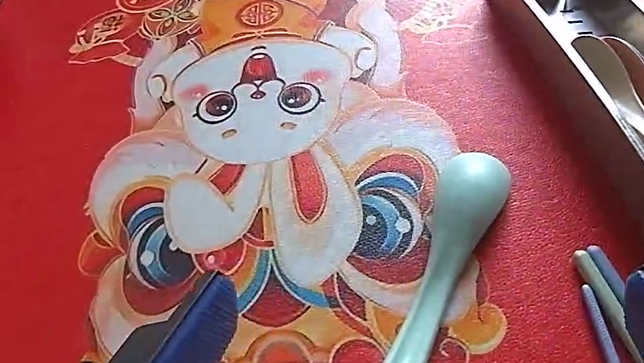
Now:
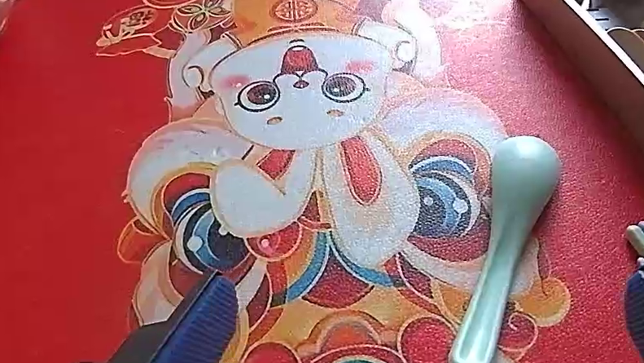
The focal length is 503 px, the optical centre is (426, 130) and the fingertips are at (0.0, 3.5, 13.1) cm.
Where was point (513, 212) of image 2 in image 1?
[453, 235]
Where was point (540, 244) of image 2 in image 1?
[480, 267]
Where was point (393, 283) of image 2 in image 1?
[329, 304]
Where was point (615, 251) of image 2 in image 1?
[559, 277]
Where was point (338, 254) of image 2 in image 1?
[278, 272]
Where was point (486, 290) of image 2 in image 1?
[417, 316]
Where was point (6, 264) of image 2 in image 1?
out of view
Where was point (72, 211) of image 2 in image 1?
[40, 223]
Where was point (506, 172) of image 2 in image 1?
[449, 192]
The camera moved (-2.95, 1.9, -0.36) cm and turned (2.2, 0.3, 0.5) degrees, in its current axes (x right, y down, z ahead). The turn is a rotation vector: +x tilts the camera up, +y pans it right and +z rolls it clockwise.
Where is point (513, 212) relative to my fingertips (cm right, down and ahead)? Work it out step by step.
Same point in image 1: (453, 235)
Lens distortion: small
With the camera's turn undone = (453, 235) rotated by (-2.2, -0.3, -0.5) degrees = (452, 255)
Parallax in x = 452 - 513 = -61 px
Pixels from centre = 452 - 426 = 26 px
Depth = (focal length * move right - pixels from centre * move ahead) / parallax = (503 * (-2.95) - 26 * (-0.36)) / (-61) = (-1483.85 - (-9.36)) / (-61) = -1474.49 / (-61) = 24.2 cm
Right of the camera ~ 4.3 cm
Down from the camera ~ 4.0 cm
Offset = (right, down, depth) - fingertips = (4.3, 4.0, 24.2) - (0.0, 3.5, 13.1) = (4.3, 0.5, 11.1) cm
Between the fingers? no
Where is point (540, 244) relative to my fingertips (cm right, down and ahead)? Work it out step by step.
Same point in image 1: (480, 267)
Lens distortion: small
With the camera's turn undone = (480, 267) rotated by (-2.2, -0.3, -0.5) degrees = (479, 287)
Parallax in x = 479 - 540 = -61 px
Pixels from centre = 479 - 426 = 53 px
Depth = (focal length * move right - pixels from centre * move ahead) / parallax = (503 * (-2.95) - 53 * (-0.36)) / (-61) = (-1483.85 - (-19.08)) / (-61) = -1464.77 / (-61) = 24.0 cm
Right of the camera ~ 5.6 cm
Down from the camera ~ 5.6 cm
Offset = (right, down, depth) - fingertips = (5.6, 5.6, 24.0) - (0.0, 3.5, 13.1) = (5.6, 2.1, 10.9) cm
Between the fingers? no
